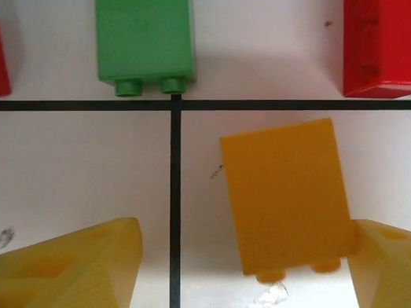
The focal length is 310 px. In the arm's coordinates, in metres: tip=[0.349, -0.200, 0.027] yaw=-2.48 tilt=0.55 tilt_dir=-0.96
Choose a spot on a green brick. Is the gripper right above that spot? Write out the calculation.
Green brick: at (144, 25)
Where the gripper would land: (243, 234)
Error right in the picture: about -0.033 m
Error up in the picture: about 0.066 m
Picture right, in the arm's axes = (cos(yaw), sin(yaw)) = (cos(-2.48), sin(-2.48)) = (-0.789, -0.614)
Picture up, in the arm's axes = (-sin(yaw), cos(yaw)) = (0.614, -0.789)
Move = error right * picture right + error up * picture up = -0.033 * (-0.789, -0.614) + 0.066 * (0.614, -0.789) = (0.067, -0.032) m
Target = tip + move = (0.349, -0.200) + (0.067, -0.032) = (0.416, -0.232) m
Distance to move = sqrt(0.067^2 + (-0.032)^2) = 0.074 m
Lined up (within 0.02 m)? 0.074 >= 0.02, so no
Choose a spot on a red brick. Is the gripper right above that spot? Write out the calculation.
Red brick: at (398, 25)
Where the gripper would land: (243, 234)
Error right in the picture: about 0.043 m
Error up in the picture: about 0.062 m
Picture right, in the arm's axes = (cos(yaw), sin(yaw)) = (cos(-2.48), sin(-2.48)) = (-0.789, -0.614)
Picture up, in the arm's axes = (-sin(yaw), cos(yaw)) = (0.614, -0.789)
Move = error right * picture right + error up * picture up = 0.043 * (-0.789, -0.614) + 0.062 * (0.614, -0.789) = (0.004, -0.075) m
Target = tip + move = (0.349, -0.200) + (0.004, -0.075) = (0.353, -0.275) m
Distance to move = sqrt(0.004^2 + (-0.075)^2) = 0.075 m
Lined up (within 0.02 m)? 0.075 >= 0.02, so no
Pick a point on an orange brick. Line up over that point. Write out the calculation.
Orange brick: at (284, 194)
Where the gripper would land: (243, 234)
Error right in the picture: about 0.010 m
Error up in the picture: about 0.014 m
Picture right, in the arm's axes = (cos(yaw), sin(yaw)) = (cos(-2.48), sin(-2.48)) = (-0.789, -0.614)
Picture up, in the arm's axes = (-sin(yaw), cos(yaw)) = (0.614, -0.789)
Move = error right * picture right + error up * picture up = 0.010 * (-0.789, -0.614) + 0.014 * (0.614, -0.789) = (0.001, -0.017) m
Target = tip + move = (0.349, -0.200) + (0.001, -0.017) = (0.350, -0.217) m
Distance to move = sqrt(0.001^2 + (-0.017)^2) = 0.017 m
Already lined up (within 0.02 m)? 0.017 < 0.02, so yes
